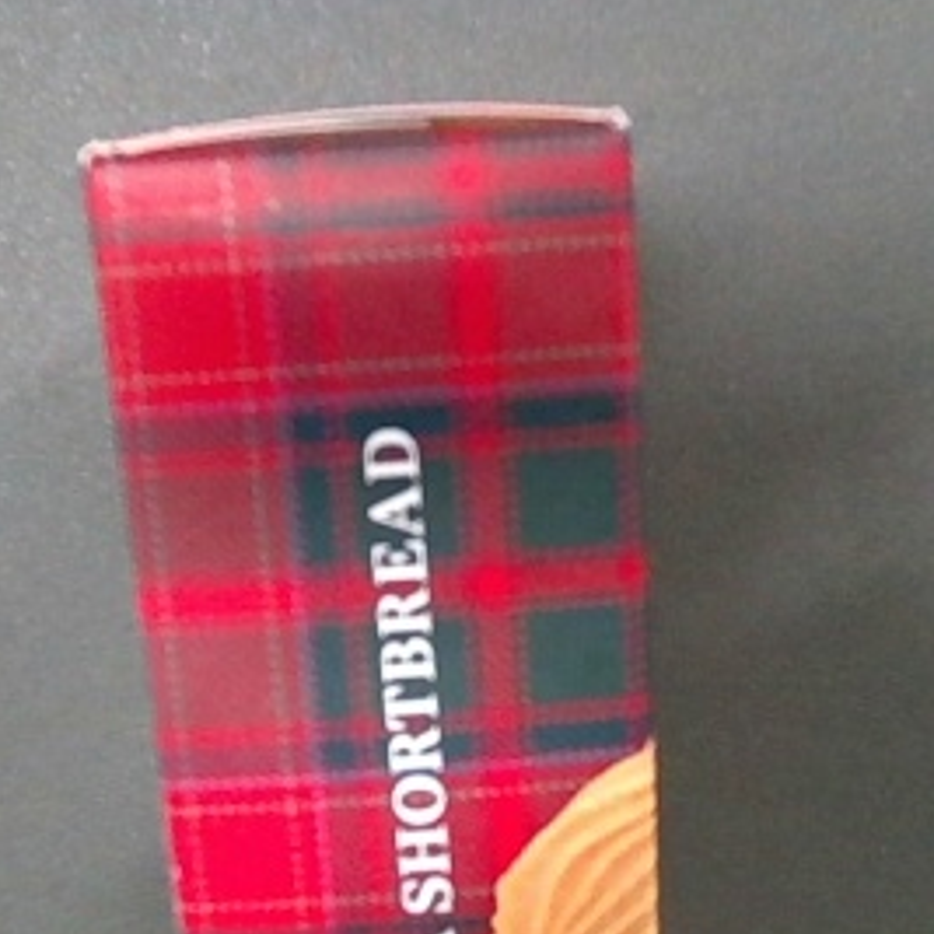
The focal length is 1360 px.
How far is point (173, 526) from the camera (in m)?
0.103
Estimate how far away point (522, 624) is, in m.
0.107
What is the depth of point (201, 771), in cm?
10.8
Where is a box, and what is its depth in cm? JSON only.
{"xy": [372, 334], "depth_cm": 10.0}
